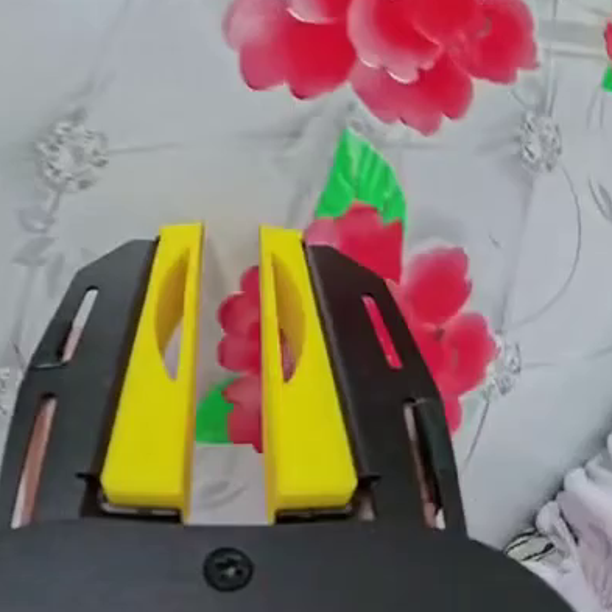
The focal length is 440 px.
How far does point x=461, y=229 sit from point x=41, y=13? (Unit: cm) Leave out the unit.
41.7
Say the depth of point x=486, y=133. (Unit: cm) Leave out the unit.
36.1
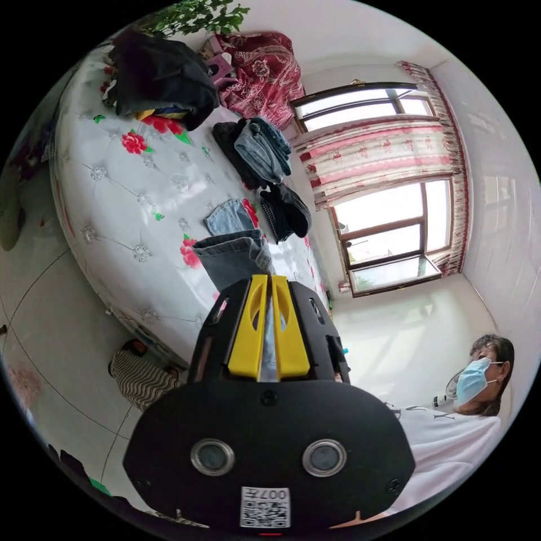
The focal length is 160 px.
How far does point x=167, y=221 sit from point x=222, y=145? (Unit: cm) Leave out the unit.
86.0
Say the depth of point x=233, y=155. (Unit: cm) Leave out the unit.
101.1
